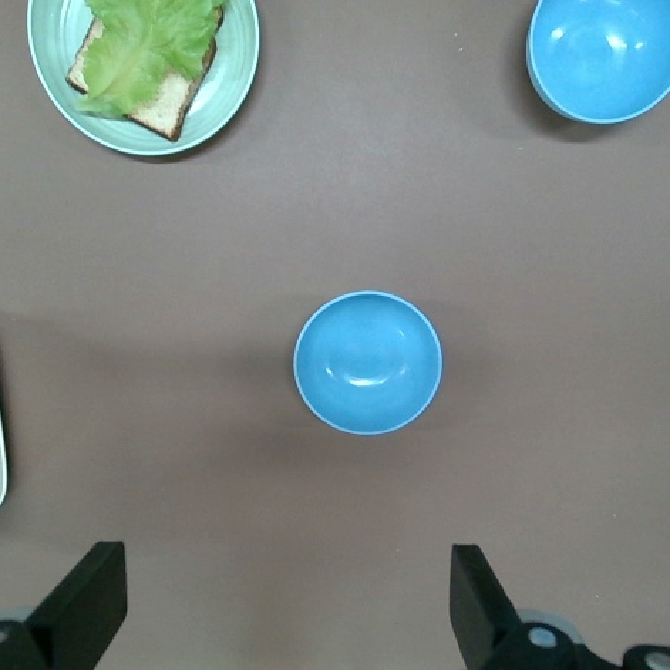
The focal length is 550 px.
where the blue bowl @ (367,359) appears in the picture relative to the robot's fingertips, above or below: Above
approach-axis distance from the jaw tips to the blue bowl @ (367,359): 39cm
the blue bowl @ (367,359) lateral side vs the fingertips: Right
